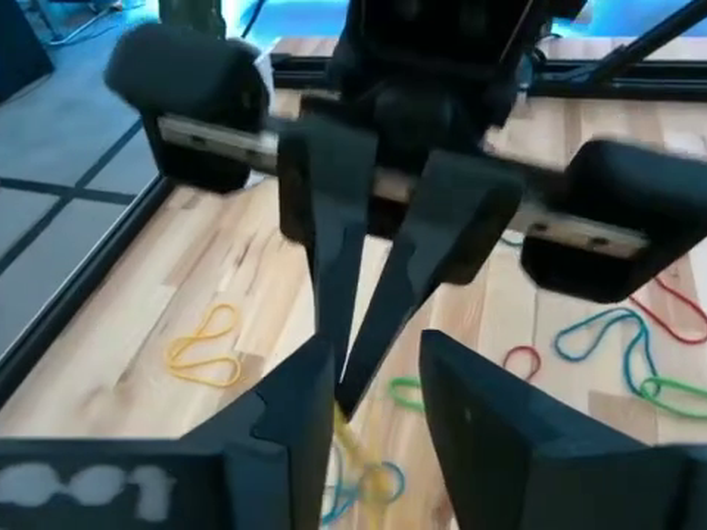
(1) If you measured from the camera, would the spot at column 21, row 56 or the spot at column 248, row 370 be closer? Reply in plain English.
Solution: Weighing the spot at column 21, row 56 against the spot at column 248, row 370 for camera distance, the nearer is the spot at column 248, row 370.
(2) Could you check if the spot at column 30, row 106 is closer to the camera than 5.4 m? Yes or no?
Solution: yes
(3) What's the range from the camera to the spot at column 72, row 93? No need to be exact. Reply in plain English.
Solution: In this image, the depth of the spot at column 72, row 93 is roughly 2.7 m.
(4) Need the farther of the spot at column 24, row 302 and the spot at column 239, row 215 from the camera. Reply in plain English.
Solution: Comparing the spot at column 239, row 215 and the spot at column 24, row 302, the more distant object is the spot at column 24, row 302.
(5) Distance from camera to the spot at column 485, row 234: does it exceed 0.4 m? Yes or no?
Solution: no
